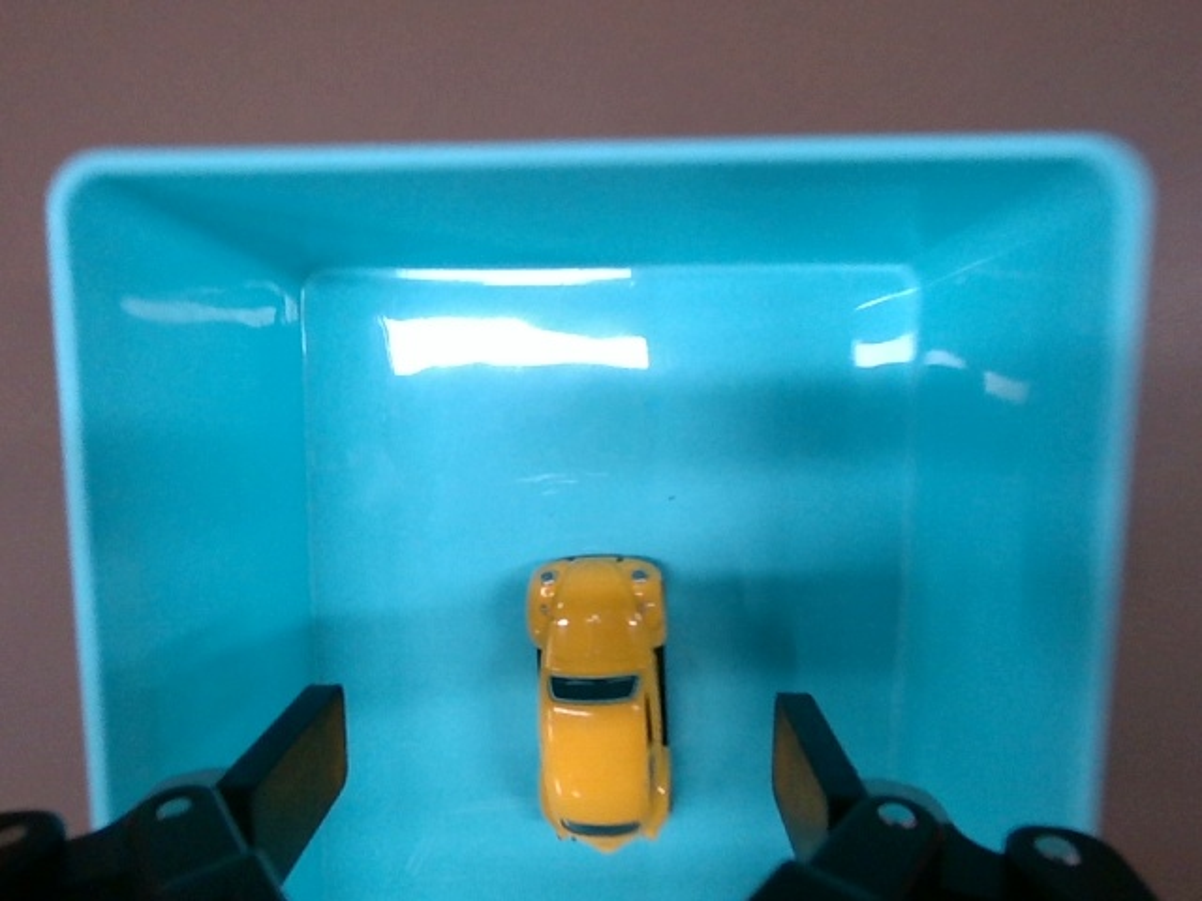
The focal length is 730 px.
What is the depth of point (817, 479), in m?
0.26
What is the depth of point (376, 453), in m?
0.27
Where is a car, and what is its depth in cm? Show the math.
Position in the image: (601, 721)
Edge pixels: (595, 556), (603, 850)
Apparent size = sqrt((603 - 595)^2 + (850 - 556)^2) = 294 px
Physical size: about 10.1 cm
Depth = focal length * physical size / apparent size = 730 * 10.1 / 294 = 25.1 cm
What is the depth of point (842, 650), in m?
0.27
